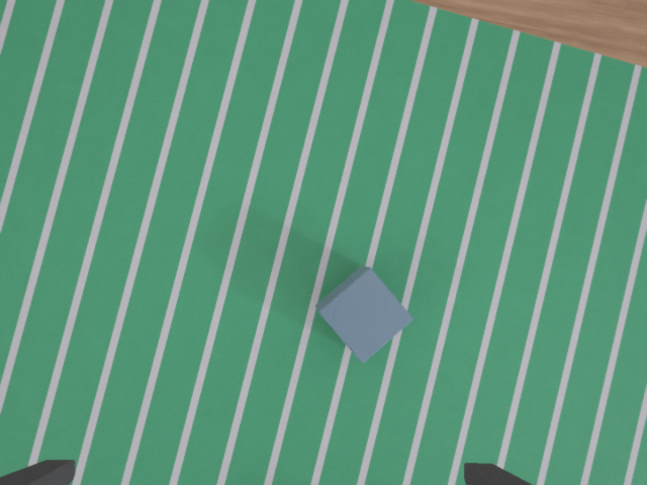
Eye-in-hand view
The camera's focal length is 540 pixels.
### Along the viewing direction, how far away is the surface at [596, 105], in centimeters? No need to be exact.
24

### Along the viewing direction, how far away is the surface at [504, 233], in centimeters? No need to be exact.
23

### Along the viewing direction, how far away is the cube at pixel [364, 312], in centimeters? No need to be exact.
20

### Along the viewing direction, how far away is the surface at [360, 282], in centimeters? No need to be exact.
20

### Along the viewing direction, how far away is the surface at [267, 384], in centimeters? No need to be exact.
23

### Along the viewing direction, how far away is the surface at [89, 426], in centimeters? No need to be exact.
22

